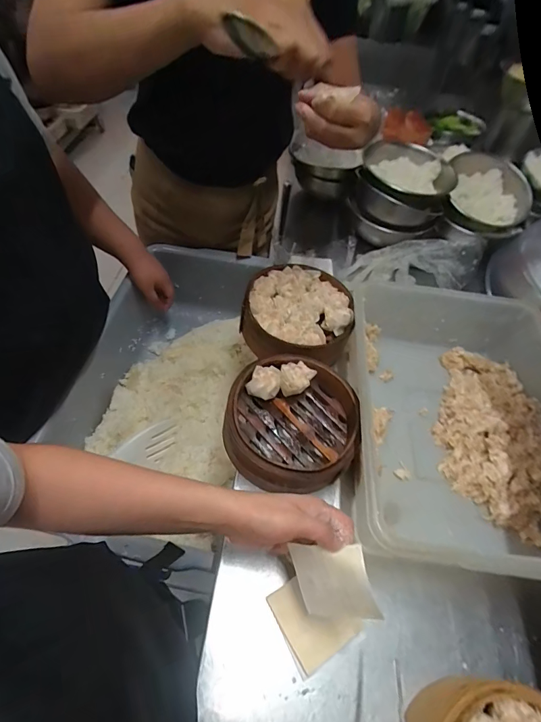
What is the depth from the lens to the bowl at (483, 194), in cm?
73.3
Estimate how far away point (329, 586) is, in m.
0.34
